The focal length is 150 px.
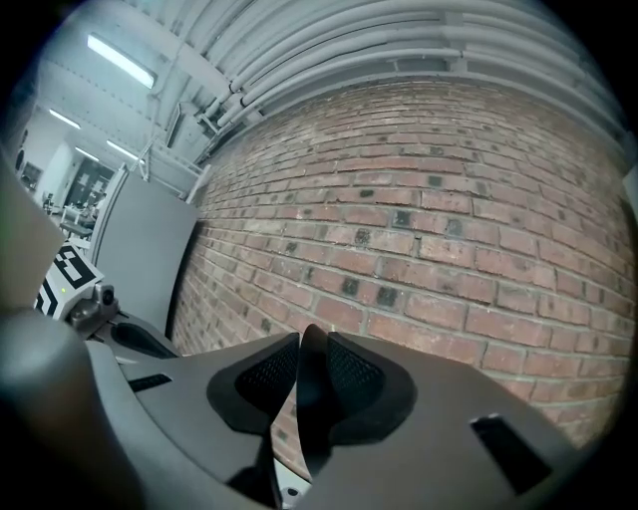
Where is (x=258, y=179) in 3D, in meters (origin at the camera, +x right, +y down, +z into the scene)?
(-0.294, -0.362, 0.645)

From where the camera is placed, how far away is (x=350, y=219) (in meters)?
0.371

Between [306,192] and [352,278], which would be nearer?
[352,278]

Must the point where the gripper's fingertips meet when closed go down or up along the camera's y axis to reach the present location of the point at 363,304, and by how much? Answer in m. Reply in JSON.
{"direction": "down", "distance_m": 0.049}

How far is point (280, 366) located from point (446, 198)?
423 millimetres

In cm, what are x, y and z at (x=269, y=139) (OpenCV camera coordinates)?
(-31.3, -71.5, 77.1)

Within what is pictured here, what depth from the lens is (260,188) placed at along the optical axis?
61.0cm

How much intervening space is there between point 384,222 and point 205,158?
2.459 m

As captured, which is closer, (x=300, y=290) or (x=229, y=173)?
(x=300, y=290)

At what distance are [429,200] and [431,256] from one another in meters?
0.136

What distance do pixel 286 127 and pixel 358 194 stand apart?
756 millimetres

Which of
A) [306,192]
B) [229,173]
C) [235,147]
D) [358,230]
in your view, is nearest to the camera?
[358,230]

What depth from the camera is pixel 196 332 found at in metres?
0.550

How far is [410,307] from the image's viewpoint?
259 mm

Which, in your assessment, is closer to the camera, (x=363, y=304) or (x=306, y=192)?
(x=363, y=304)

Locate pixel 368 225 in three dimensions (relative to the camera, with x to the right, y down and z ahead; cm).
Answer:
(11.5, -7.1, 34.6)

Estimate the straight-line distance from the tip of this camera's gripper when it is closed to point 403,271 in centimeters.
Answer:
25.1

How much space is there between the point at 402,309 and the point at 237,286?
19.97 inches

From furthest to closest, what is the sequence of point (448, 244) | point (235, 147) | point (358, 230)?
1. point (235, 147)
2. point (358, 230)
3. point (448, 244)

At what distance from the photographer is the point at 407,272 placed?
28.1 cm

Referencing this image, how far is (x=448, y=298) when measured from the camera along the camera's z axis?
231 mm

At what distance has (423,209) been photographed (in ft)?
0.974

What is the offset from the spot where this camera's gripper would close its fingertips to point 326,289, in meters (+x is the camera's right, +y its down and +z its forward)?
(0.022, 0.026, 0.240)

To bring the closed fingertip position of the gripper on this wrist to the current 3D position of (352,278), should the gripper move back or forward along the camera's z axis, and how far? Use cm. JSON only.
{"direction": "forward", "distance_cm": 22.1}

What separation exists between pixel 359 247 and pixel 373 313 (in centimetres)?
14.8

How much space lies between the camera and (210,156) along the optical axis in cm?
156.5

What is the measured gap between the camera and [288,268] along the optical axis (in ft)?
1.355
